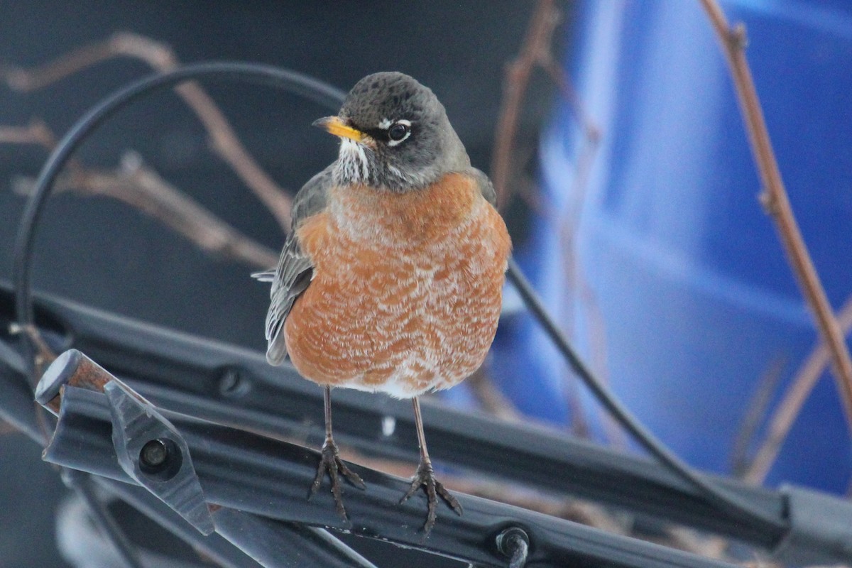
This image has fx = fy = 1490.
In terms of distance to the camera, between the metal bar at x=363, y=415 and the bare branch at x=172, y=209 the larger belongs to the bare branch.
Width-wise, the metal bar at x=363, y=415 comes in at two centimetres.
The camera sees the curved black metal hoop at x=323, y=97 at a depth of fifty-seven centimetres.
